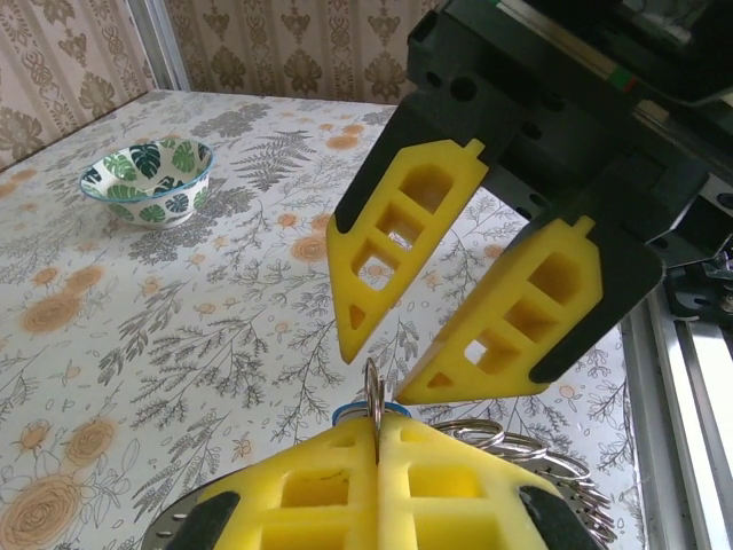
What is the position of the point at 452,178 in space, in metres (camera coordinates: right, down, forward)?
(0.020, -0.024, 0.108)

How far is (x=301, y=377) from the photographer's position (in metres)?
0.30

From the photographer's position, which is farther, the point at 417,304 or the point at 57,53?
the point at 57,53

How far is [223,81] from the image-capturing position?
78.7 centimetres

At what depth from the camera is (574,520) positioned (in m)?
0.06

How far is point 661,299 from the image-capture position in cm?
33.9

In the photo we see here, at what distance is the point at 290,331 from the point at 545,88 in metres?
0.26

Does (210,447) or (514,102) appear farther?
(210,447)

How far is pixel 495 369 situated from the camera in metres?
0.11

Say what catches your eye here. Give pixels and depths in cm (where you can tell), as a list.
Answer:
- keyring [372,384]
- bowl [150,177]: 47.4 cm

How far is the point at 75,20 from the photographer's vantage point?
2.063 feet

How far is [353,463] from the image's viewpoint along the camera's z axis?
2.83 inches

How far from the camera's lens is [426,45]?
12.1 centimetres

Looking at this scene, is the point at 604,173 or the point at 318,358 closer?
the point at 604,173

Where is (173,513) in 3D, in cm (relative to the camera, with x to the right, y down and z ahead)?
(-10.4, 12.6, 23.4)

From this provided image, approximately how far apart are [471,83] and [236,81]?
77.6 cm

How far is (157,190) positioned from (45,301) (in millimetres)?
159

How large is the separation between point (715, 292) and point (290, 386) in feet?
1.04
